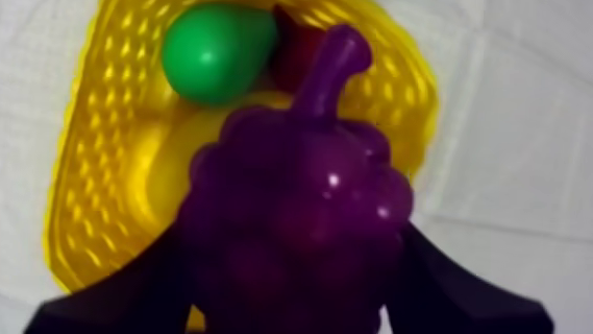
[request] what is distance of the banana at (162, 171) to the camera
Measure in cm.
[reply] It's about 26.2 cm away.
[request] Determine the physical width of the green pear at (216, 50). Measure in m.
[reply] 0.062 m wide.
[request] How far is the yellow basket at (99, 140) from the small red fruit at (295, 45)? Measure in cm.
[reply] That's roughly 13.0 cm.
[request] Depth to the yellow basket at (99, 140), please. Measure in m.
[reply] It's roughly 0.208 m from the lens.
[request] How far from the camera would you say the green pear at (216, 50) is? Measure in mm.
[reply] Around 217 mm.
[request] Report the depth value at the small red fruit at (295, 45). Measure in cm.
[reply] Its depth is about 24.7 cm.
